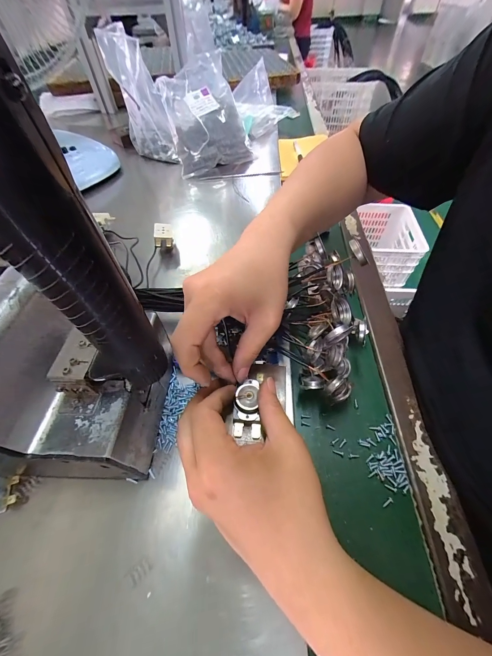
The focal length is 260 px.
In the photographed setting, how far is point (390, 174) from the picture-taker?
292 mm

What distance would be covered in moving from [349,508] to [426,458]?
8.8 centimetres

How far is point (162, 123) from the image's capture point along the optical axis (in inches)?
25.05

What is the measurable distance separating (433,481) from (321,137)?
2.632 ft

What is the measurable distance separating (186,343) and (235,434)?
0.315ft

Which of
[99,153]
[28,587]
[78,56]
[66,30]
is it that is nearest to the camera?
[28,587]

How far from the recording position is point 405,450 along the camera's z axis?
9.92 inches

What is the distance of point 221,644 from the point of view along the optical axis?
6.68 inches

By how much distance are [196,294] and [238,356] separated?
0.223ft

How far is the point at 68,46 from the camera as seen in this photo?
72.8 cm

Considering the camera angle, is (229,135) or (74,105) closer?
(229,135)

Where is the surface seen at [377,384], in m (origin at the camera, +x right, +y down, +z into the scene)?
(0.145, 0.063, 0.293)

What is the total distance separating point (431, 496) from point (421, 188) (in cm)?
31.1

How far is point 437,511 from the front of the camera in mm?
223

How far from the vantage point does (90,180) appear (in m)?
0.546

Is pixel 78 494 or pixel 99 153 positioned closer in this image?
pixel 78 494

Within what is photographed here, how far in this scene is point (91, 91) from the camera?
82.1cm

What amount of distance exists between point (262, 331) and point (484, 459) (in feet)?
0.743

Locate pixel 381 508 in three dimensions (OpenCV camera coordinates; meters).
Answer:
(0.117, 0.156, 0.228)

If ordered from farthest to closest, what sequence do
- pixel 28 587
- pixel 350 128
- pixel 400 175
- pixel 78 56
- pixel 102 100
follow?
pixel 102 100 > pixel 78 56 > pixel 350 128 > pixel 400 175 > pixel 28 587

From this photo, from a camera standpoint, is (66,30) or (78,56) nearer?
(66,30)

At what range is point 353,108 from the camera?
72.70 inches

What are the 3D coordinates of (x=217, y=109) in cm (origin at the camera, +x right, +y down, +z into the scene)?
(-6.1, -47.5, 57.5)
